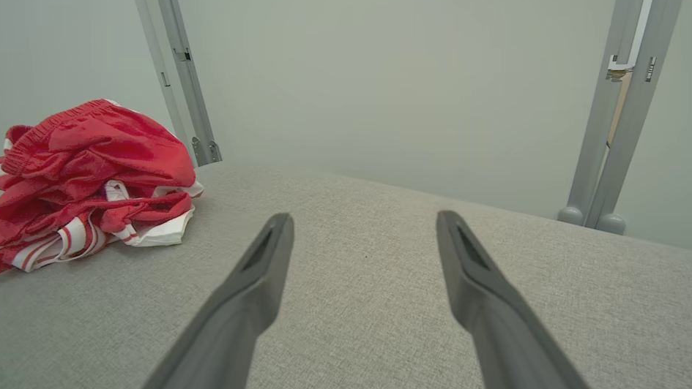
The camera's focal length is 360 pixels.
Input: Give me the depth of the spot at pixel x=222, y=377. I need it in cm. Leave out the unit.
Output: 6.4
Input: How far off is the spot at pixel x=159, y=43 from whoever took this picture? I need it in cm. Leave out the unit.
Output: 88.8
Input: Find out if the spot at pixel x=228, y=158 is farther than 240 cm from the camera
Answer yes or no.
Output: no
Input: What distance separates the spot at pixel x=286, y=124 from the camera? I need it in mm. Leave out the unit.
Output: 925
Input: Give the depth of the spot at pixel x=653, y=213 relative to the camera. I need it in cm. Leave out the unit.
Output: 57.4
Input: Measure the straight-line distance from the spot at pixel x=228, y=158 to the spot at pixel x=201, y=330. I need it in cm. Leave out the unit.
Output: 110.7
